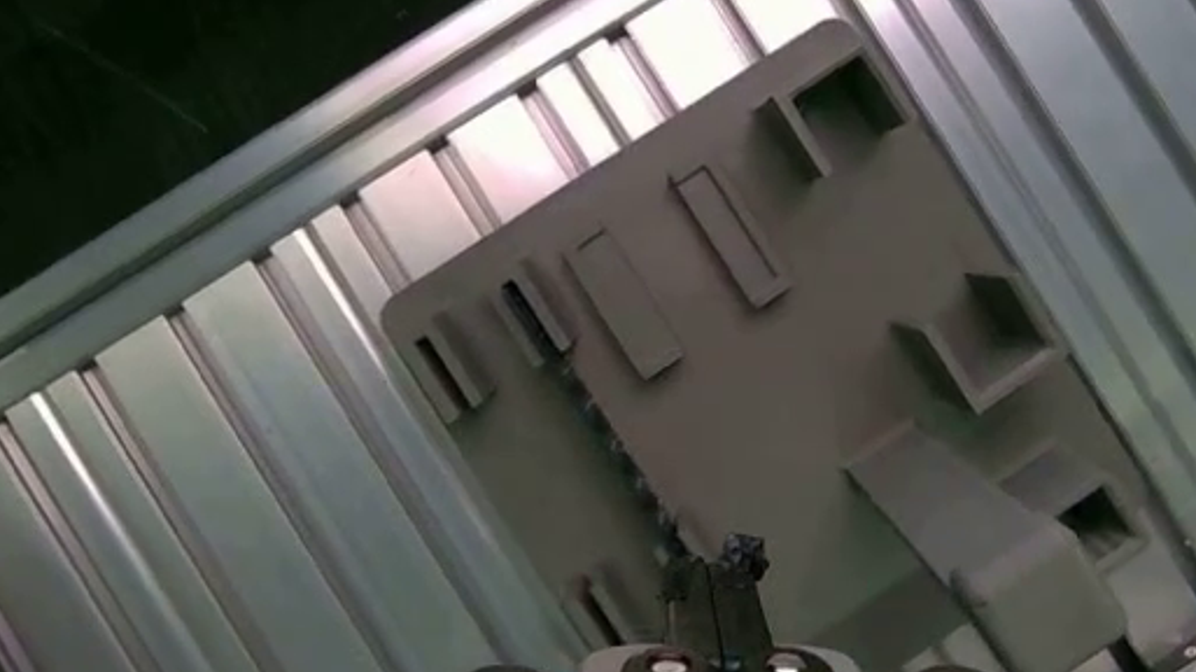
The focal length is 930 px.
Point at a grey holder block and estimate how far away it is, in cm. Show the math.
Position in the image: (1024, 577)
Edges: (946, 582), (1033, 511)
Size in the image = sqrt((1033 - 946)^2 + (582 - 511)^2) = 112 px
True size ≈ 2.7 cm
Distance from the camera = focal length * true size / size in the image = 930 * 2.7 / 112 = 22.4 cm
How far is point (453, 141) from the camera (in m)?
0.350
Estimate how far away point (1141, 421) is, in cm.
35.0
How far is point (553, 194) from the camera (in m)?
0.343
